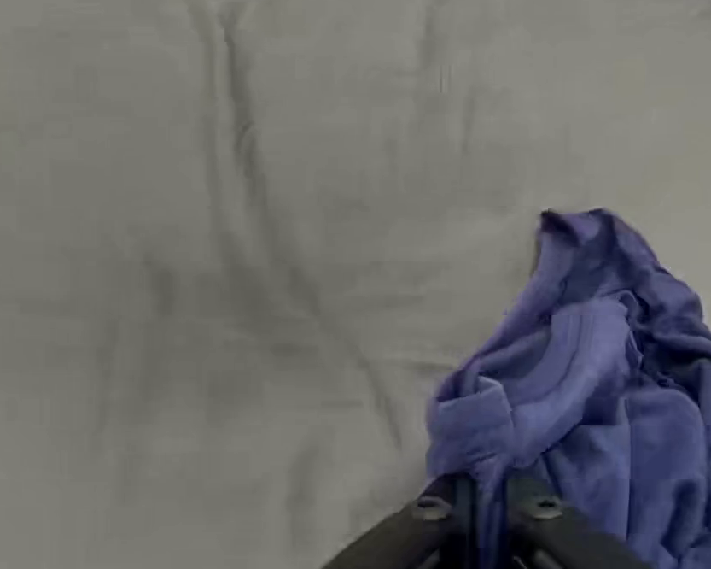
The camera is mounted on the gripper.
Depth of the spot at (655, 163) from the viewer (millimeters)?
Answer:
341mm or so.
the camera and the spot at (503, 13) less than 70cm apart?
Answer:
Yes.
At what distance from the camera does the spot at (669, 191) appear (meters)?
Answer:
Close to 0.33m.
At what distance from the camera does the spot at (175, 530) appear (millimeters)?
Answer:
Somewhere near 188mm.
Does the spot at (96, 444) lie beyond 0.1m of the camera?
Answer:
Yes.
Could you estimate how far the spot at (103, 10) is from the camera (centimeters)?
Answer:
Looks like 33cm.
